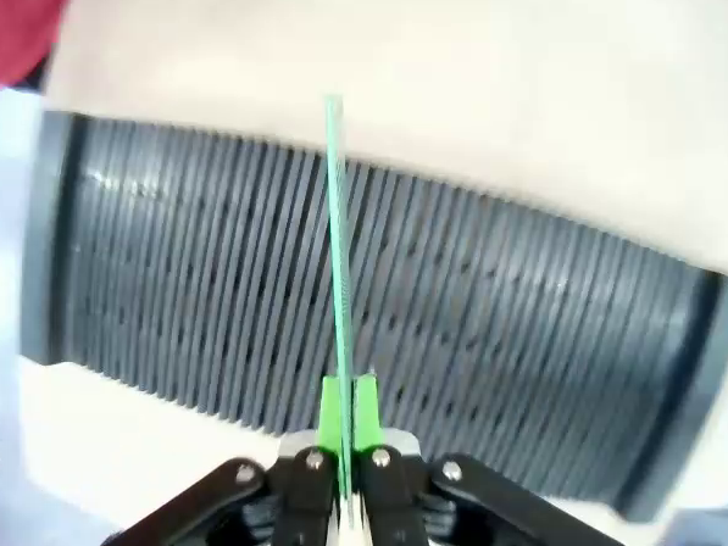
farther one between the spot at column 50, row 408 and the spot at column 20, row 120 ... the spot at column 20, row 120
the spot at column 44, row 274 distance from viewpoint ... 0.24 m
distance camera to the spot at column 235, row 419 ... 0.27 m
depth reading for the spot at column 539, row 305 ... 0.24 m
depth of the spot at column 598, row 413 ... 0.25 m
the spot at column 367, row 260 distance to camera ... 0.25 m
